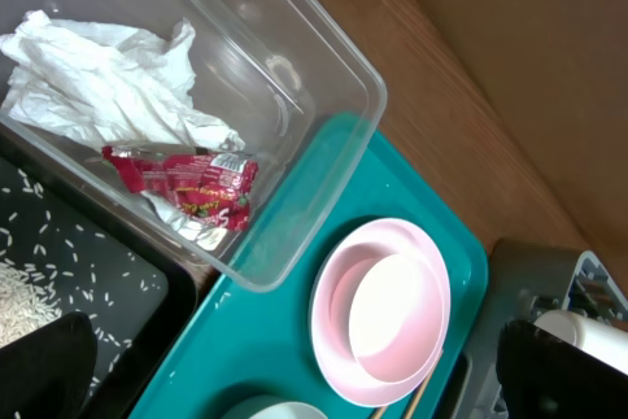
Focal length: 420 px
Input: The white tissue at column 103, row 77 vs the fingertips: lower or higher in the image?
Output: The white tissue at column 103, row 77 is higher in the image.
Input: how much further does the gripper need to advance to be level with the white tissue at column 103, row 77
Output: 0.205 m forward.
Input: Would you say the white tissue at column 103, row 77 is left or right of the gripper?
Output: Should be left.
